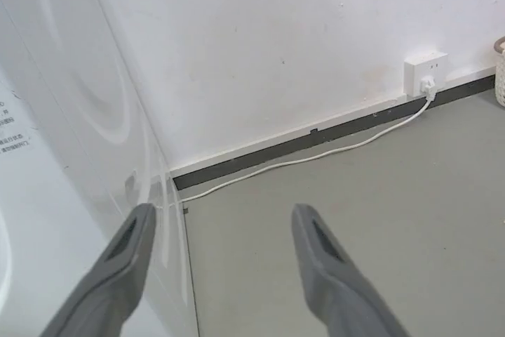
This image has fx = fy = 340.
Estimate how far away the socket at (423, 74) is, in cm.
85.0
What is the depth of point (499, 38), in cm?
83.1
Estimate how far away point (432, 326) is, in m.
0.505
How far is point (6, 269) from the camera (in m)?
0.348
